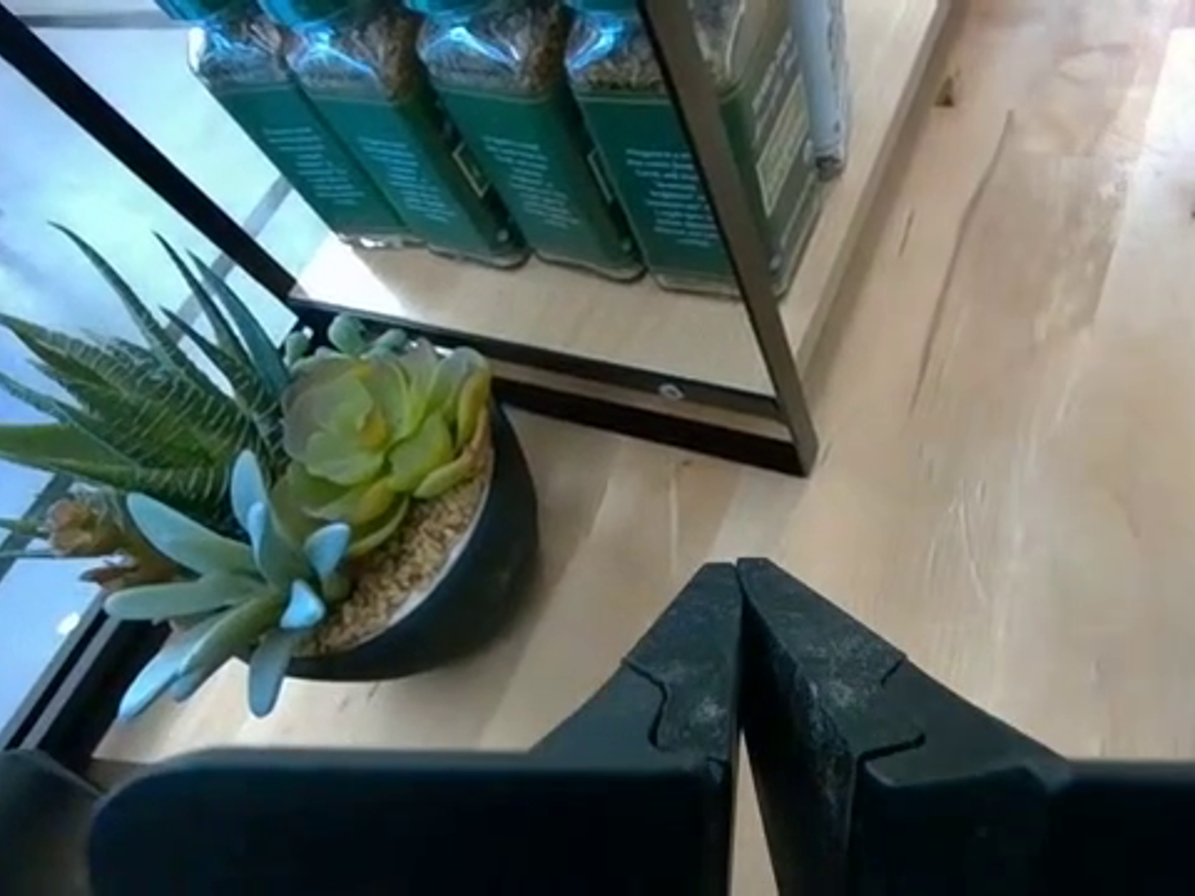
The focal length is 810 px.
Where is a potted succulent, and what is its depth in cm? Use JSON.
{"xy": [302, 501], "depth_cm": 20.6}
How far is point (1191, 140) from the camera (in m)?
0.270
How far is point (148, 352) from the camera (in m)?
0.224
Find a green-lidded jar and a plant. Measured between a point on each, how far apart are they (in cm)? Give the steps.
Green-lidded jar: at (606, 90), depth ≈ 18.0 cm
Plant: at (245, 611), depth ≈ 18.1 cm
Offset across the image ≈ 14.2 cm
Depth offset = 18.1 - 18.0 = 0.1 cm
Distance = √(offset across the image² + depth offset²) = √(14.2² + 0.1²) = 14.2 cm
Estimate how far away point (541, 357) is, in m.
0.256
